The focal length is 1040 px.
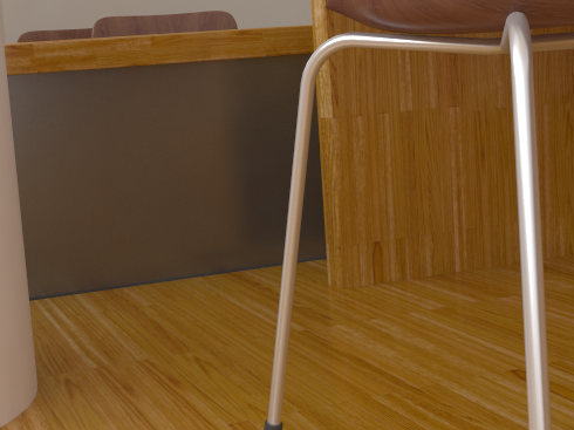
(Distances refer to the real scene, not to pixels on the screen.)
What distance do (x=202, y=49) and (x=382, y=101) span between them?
33 cm

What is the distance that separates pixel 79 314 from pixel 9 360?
1.51 ft

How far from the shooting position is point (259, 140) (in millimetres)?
1786

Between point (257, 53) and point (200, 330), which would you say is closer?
point (200, 330)

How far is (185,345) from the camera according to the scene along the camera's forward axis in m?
1.33

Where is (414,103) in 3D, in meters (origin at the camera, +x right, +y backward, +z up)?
(0.19, -1.61, 0.17)

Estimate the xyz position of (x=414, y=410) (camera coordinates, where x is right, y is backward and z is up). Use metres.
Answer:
(0.12, -1.04, -0.19)

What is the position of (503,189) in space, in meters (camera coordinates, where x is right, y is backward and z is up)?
(0.35, -1.69, 0.04)

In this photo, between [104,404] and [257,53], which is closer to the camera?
[104,404]

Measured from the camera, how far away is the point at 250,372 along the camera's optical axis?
47.2 inches

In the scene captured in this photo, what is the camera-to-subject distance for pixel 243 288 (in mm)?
1643

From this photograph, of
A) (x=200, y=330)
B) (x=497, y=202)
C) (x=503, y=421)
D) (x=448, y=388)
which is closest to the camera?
(x=503, y=421)

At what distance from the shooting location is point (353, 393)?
1.10 metres

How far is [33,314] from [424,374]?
67 cm

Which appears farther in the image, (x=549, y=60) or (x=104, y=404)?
(x=549, y=60)

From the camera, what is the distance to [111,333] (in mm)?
1413

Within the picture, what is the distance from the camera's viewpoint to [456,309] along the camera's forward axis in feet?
4.69

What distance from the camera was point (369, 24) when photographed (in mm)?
823

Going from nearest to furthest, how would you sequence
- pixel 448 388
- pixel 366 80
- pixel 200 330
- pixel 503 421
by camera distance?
pixel 503 421, pixel 448 388, pixel 200 330, pixel 366 80

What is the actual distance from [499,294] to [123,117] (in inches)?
25.9

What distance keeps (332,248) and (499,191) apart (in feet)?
0.97

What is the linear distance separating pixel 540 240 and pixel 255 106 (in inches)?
48.1

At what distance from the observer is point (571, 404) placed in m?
1.03
